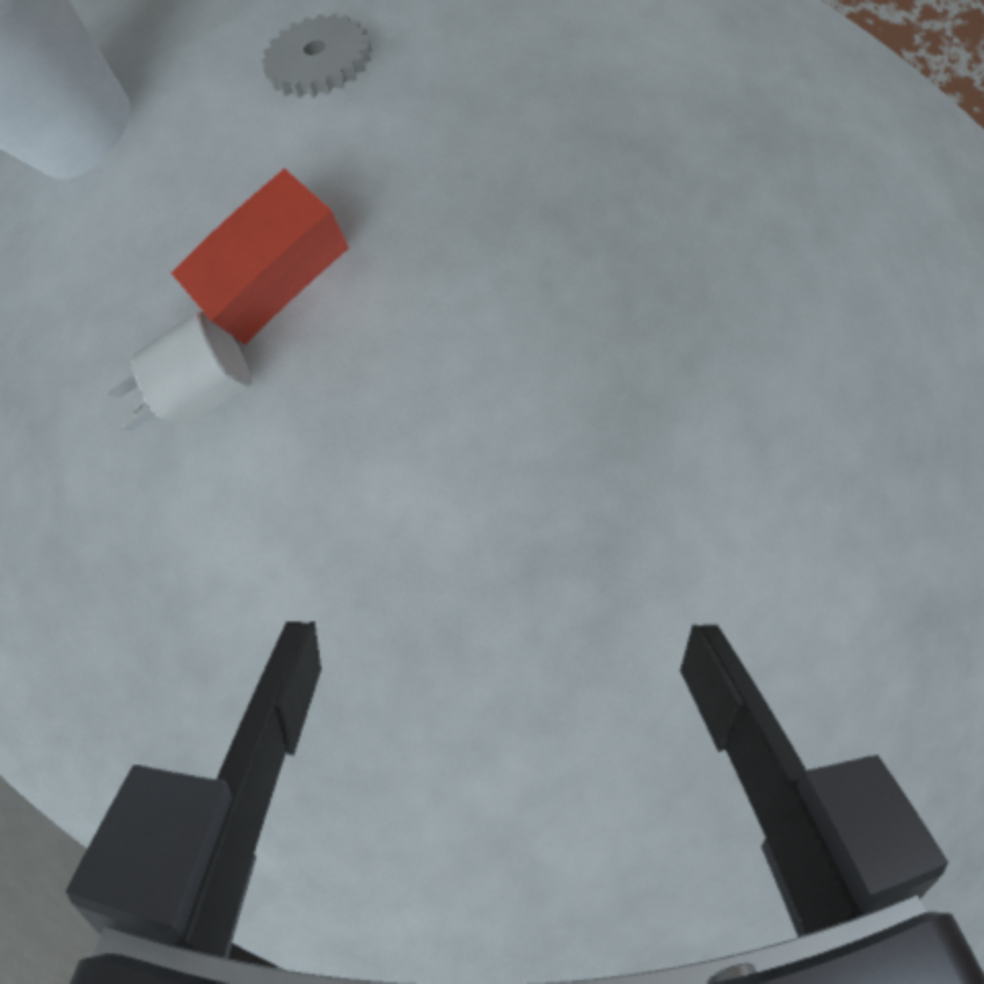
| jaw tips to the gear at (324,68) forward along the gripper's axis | 13.6 centimetres. |
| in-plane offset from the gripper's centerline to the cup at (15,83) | Left 16.4 centimetres, then up 15.8 centimetres. |
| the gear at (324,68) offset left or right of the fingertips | Left 6.3 centimetres. |
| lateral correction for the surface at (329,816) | Left. |
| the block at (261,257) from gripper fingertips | 13.3 centimetres. |
